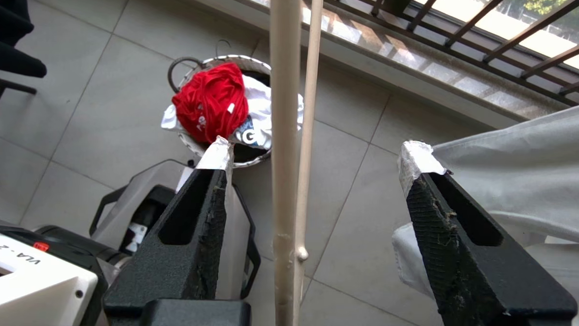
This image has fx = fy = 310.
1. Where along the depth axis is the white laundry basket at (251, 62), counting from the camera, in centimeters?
103.3 centimeters
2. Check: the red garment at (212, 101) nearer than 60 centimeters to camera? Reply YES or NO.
NO
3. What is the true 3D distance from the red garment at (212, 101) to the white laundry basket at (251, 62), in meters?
0.200 meters
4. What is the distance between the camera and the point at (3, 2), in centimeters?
80.9 centimeters
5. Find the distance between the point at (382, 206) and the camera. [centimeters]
132.3 centimeters
